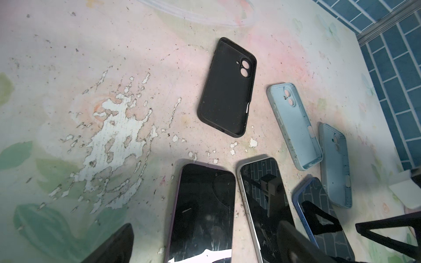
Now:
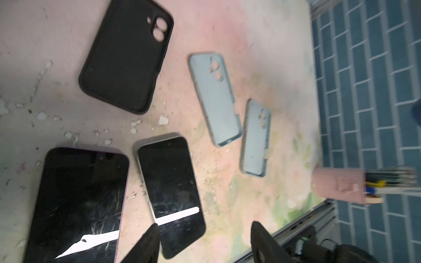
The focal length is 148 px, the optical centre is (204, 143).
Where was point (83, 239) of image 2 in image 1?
[206, 254]
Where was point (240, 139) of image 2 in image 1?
[320, 162]
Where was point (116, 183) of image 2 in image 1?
[227, 200]
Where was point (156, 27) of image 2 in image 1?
[242, 67]
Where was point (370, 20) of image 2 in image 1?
out of view
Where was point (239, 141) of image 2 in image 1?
[319, 164]
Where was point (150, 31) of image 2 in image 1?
[239, 70]
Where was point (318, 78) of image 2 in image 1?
[380, 100]
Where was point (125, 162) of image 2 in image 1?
[232, 179]
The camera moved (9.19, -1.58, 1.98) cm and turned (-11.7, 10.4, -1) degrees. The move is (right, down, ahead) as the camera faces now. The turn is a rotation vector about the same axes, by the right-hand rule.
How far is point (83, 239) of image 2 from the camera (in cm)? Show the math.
Same point in image 1: (206, 254)
Lens distortion: small, but non-square pixels can throw off triangulation
Depth by eye ≈ 14.7 cm
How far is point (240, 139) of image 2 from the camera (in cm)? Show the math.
Same point in image 1: (320, 162)
Lens distortion: small
Without the rotation = (320, 162) rotated by (11.7, -10.4, 1) degrees = (281, 133)
Disparity in x = 281 − 240 = 41 px
Pixels from centre = 281 − 204 = 77 px
Depth = (focal length × move right − pixels from centre × move ahead) / disparity = (148 × 9.19 − 77 × 1.98) / 41 = (1360.12 − 152.46) / 41 = 1207.66 / 41 = 29.5 cm
